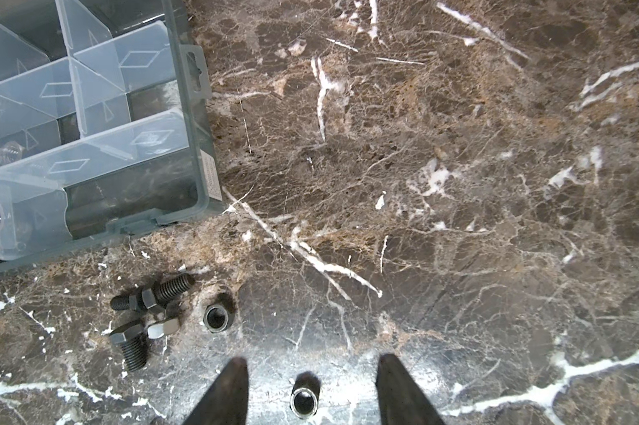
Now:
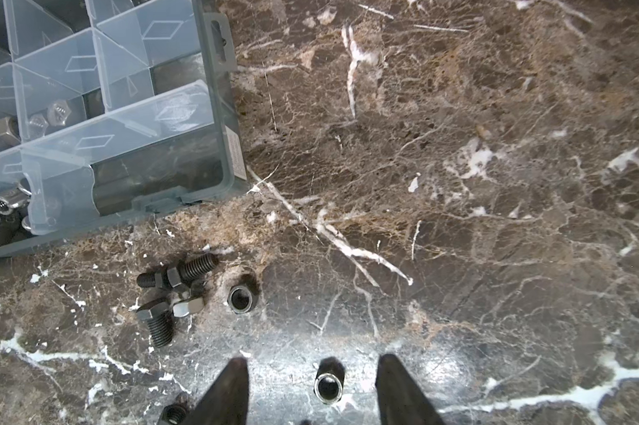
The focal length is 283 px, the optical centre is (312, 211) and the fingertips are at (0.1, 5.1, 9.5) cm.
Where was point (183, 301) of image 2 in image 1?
[158, 322]
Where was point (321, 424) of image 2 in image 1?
out of view
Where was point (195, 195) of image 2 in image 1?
[171, 216]
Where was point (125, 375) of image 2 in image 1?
[96, 403]
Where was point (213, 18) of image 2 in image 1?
[189, 49]
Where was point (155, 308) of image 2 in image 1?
[129, 331]
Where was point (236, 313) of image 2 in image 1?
[212, 332]
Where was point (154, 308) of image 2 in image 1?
[128, 330]
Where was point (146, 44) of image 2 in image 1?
[123, 71]
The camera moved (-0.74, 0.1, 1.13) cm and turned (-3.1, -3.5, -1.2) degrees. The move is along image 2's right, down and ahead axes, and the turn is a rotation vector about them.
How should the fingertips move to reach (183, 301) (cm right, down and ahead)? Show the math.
Match in image 1: (158, 322)
Lens distortion: small
Corrected for the turn = (158, 322) rotated by (3.1, 3.5, 1.2) degrees = (180, 299)
Parallax in x = 180 - 183 = -3 px, too small to triangulate
Estimated depth ≈ 22.7 cm
Right of the camera ≈ -10.4 cm
Down from the camera ≈ 6.8 cm
From the fingertips = (right, down, depth) - fingertips = (-10.4, 6.8, 22.7) - (0.1, 5.1, 9.5) = (-10.5, 1.7, 13.2) cm
Between the fingers? no
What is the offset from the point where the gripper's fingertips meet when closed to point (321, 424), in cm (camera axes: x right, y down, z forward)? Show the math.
Match in image 1: out of view, so can't triangulate
Estimated depth ≈ 21.4 cm
Right of the camera ≈ 0.7 cm
Down from the camera ≈ 15.1 cm
From the fingertips = (right, down, depth) - fingertips = (0.7, 15.1, 21.4) - (0.1, 5.1, 9.5) = (0.6, 10.0, 11.9) cm
Between the fingers? no
